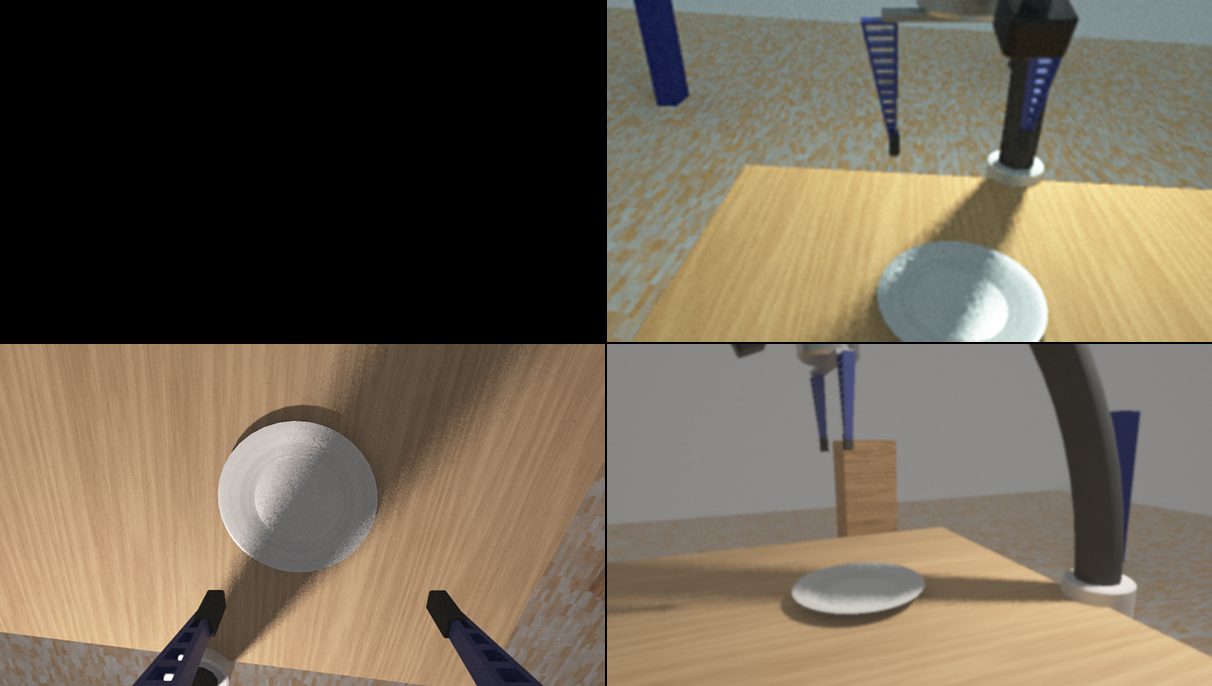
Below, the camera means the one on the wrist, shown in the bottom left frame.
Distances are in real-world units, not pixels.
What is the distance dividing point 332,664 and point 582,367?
17.79 inches

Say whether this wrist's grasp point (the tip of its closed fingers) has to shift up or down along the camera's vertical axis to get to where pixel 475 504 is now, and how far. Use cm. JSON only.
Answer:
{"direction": "up", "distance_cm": 5.2}

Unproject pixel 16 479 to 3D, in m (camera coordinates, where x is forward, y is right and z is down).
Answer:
(0.328, -0.341, -0.042)

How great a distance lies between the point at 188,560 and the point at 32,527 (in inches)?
7.93

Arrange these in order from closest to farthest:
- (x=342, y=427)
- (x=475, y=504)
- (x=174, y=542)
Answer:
(x=342, y=427)
(x=475, y=504)
(x=174, y=542)

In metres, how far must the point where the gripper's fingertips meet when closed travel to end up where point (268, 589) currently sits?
0.250

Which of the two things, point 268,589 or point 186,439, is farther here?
point 268,589

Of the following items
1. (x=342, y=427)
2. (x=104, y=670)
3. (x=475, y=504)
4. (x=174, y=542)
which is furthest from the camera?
(x=104, y=670)

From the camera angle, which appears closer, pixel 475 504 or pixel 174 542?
pixel 475 504

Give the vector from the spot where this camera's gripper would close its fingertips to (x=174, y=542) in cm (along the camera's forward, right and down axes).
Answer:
(21.6, -17.3, -0.5)

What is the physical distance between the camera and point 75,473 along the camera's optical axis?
12.66 inches

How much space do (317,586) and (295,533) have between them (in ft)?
0.278

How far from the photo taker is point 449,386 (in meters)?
0.269

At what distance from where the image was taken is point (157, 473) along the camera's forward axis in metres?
0.317

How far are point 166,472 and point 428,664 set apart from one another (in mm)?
446

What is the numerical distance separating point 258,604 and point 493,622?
1.051 feet

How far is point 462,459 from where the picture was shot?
294 millimetres

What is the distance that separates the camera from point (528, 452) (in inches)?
11.33

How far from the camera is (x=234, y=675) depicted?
1419mm

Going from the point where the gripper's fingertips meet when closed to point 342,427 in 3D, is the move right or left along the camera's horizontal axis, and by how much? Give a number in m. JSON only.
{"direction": "right", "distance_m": 0.031}

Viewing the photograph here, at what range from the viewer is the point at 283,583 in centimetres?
36.6

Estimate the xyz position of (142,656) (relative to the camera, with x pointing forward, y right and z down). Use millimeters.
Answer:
(1401, -813, 723)

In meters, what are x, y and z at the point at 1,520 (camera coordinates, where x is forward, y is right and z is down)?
(0.351, -0.383, 0.008)

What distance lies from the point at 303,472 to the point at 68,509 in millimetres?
295

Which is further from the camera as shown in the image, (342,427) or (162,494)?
(162,494)

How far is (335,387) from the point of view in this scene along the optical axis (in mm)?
274

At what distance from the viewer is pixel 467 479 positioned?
30.2cm
